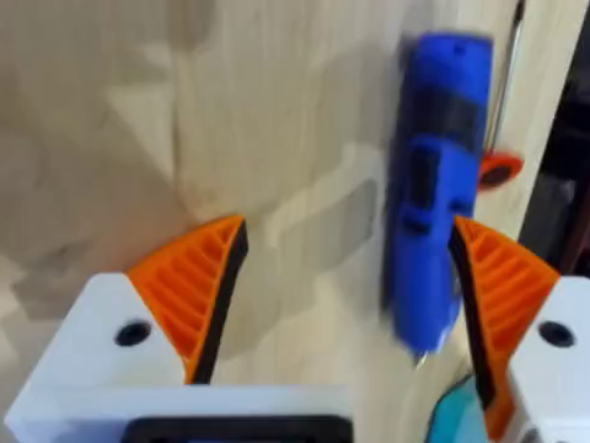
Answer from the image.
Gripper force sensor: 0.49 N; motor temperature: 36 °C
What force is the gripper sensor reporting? The gripper force sensor is reporting 0.49 N.
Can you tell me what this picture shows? A gripper with orange, ribbed fingers is over a pale wooden surface, with a long blue tool-like object near its right finger and a thin metal tool with a red end beside it.
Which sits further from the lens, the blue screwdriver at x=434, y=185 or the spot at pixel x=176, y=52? blue screwdriver at x=434, y=185
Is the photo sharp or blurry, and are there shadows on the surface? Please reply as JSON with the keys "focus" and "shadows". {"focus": "blurry", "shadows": true}
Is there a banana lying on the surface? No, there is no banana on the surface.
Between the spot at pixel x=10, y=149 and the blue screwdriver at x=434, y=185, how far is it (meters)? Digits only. 0.16
